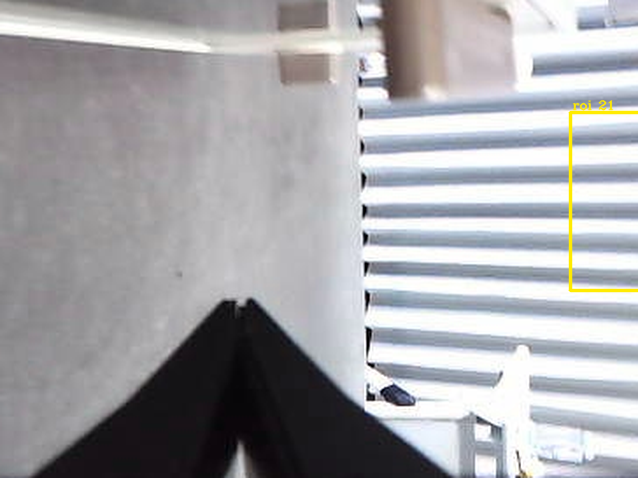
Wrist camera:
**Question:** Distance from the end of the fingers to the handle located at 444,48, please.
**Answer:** 75mm

